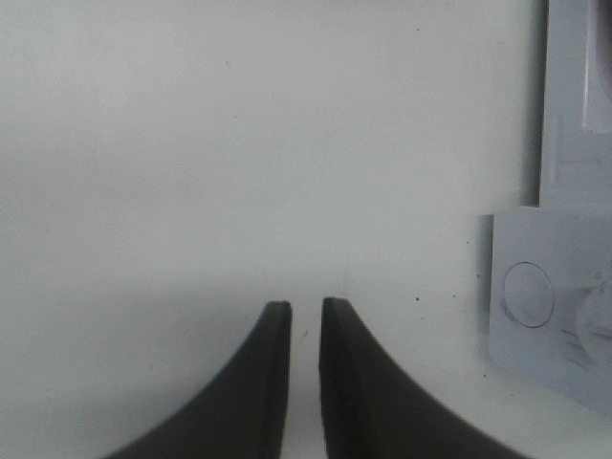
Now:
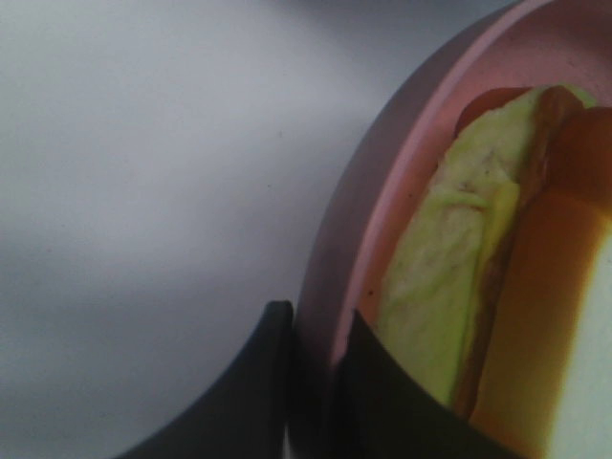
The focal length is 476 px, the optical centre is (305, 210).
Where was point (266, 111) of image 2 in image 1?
[206, 48]
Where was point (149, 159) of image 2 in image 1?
[109, 128]
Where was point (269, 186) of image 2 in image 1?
[237, 120]
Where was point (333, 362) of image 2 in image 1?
on the gripper
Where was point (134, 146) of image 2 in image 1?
[91, 121]
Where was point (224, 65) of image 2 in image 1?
[147, 19]
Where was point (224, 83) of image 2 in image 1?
[154, 36]
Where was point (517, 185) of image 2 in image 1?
out of view
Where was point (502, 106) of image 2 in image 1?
out of view
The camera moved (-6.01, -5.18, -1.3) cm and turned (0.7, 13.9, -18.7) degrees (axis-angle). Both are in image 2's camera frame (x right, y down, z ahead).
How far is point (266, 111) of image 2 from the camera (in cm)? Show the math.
Match in image 1: (206, 48)
Lens distortion: small
Corrected for the turn = (206, 48) rotated by (-0.7, -13.9, 18.7) degrees = (142, -1)
Shift in x = 142 - 266 = -124 px
Pixels from centre = 142 - 305 = -163 px
Depth = (focal length * move right - pixels from centre * move ahead) / shift = (476 * (-6.01) - (-163) * (-1.3)) / (-124) = (-2860.76 - 211.9) / (-124) = -3072.66 / (-124) = 24.8 cm
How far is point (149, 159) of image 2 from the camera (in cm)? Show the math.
Match in image 1: (109, 128)
Lens distortion: small
Corrected for the turn = (109, 128) rotated by (-0.7, -13.9, 18.7) degrees = (2, 37)
Shift in x = 2 - 149 = -147 px
Pixels from centre = 2 - 305 = -303 px
Depth = (focal length * move right - pixels from centre * move ahead) / shift = (476 * (-6.01) - (-303) * (-1.3)) / (-147) = (-2860.76 - 393.9) / (-147) = -3254.66 / (-147) = 22.1 cm
